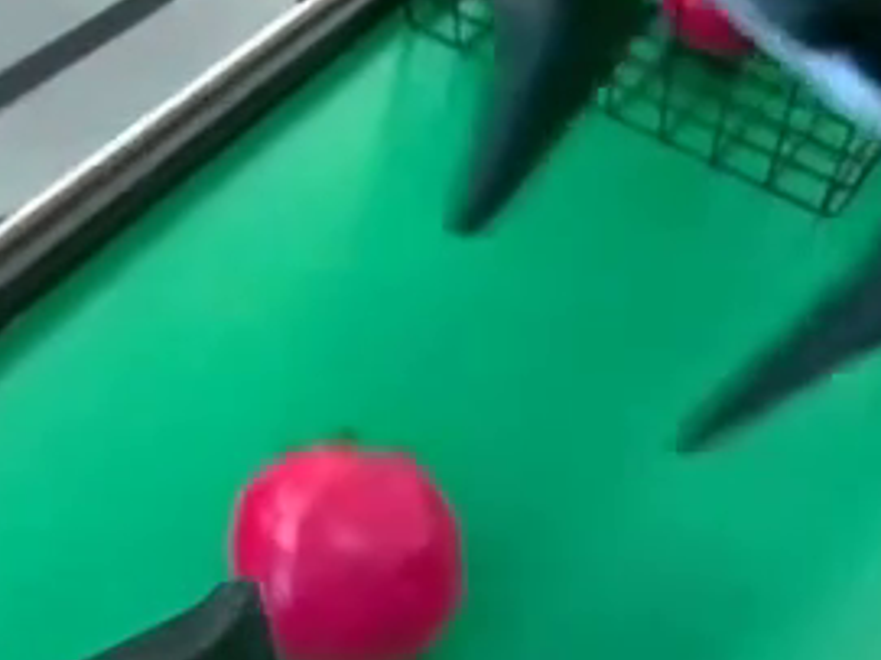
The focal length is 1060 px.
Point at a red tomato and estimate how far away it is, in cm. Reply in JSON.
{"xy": [346, 521], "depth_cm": 28.6}
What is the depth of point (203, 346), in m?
0.396
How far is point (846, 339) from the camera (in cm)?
21.6
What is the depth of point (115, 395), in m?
0.378
